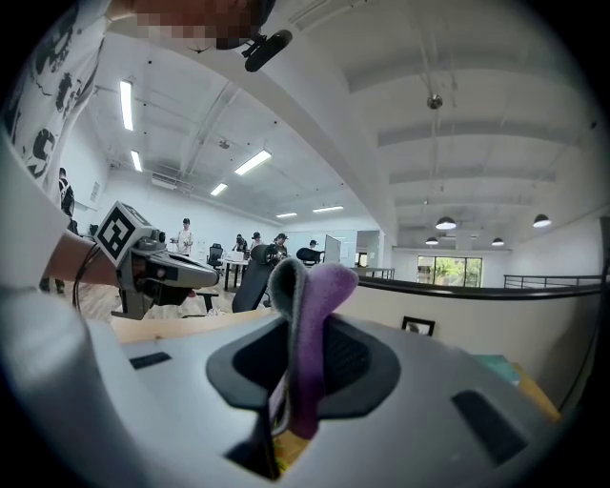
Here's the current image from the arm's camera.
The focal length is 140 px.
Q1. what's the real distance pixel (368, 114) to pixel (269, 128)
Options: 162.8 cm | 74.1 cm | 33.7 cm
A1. 162.8 cm

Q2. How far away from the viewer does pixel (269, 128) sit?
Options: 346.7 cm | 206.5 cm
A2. 206.5 cm

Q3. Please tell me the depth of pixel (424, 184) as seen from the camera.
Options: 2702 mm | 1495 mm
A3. 2702 mm

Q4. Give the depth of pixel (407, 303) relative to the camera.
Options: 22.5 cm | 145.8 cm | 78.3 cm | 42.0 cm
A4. 42.0 cm

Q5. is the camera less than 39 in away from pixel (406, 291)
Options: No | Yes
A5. Yes

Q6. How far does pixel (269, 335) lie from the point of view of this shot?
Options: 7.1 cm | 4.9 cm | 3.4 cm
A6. 7.1 cm

